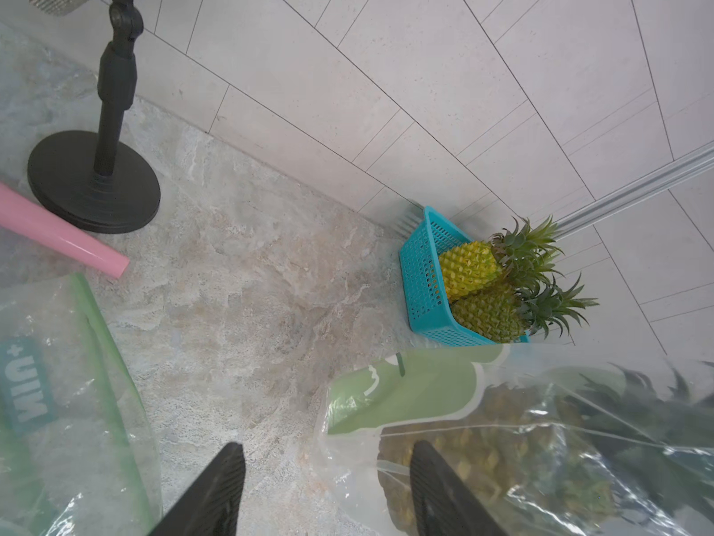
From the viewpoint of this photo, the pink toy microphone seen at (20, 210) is 0.225m away.
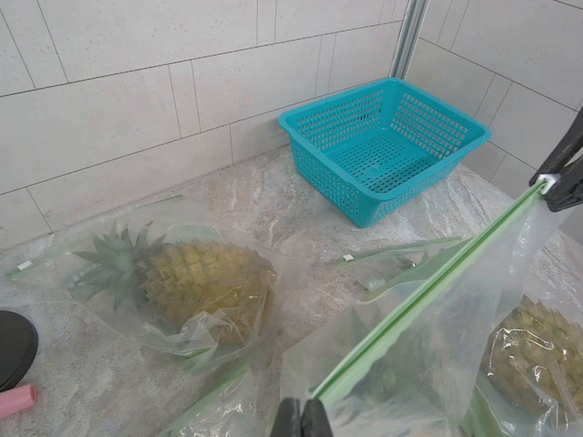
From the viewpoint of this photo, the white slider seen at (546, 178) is 0.198m away.
